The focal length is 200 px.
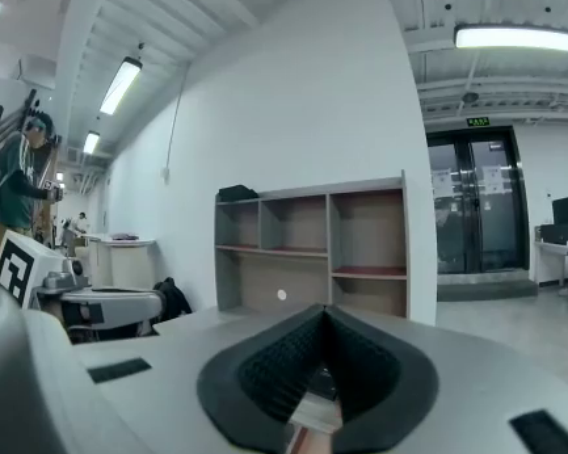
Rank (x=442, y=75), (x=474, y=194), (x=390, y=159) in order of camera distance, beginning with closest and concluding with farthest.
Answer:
1. (x=390, y=159)
2. (x=442, y=75)
3. (x=474, y=194)

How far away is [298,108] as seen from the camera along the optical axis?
2.807 feet

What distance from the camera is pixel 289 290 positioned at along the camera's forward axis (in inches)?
35.34

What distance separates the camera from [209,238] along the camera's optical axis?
123.8 cm

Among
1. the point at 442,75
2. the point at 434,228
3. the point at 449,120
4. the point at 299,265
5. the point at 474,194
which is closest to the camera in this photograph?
the point at 434,228

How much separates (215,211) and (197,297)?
0.715m

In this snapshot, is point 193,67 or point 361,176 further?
point 193,67

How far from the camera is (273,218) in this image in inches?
34.92

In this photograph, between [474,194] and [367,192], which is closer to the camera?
[367,192]

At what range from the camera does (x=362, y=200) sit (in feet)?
2.296

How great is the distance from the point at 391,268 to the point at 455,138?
324.0 centimetres

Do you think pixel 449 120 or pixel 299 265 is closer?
pixel 299 265

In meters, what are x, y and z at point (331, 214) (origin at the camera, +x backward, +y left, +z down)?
(-0.653, -0.160, -0.042)

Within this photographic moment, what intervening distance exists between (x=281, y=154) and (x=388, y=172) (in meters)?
0.513

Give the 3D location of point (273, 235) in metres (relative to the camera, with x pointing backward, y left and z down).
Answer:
(-0.883, 0.047, 0.038)

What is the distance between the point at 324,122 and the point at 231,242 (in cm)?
76.0

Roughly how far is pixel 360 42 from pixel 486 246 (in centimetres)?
324.8

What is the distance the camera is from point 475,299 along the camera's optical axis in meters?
1.850

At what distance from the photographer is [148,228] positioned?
1865mm

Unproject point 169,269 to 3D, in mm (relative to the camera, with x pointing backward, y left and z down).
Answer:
(-1586, 959, 364)

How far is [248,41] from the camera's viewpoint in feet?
3.652

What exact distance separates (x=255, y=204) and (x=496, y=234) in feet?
11.235

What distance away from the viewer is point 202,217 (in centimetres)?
127.9
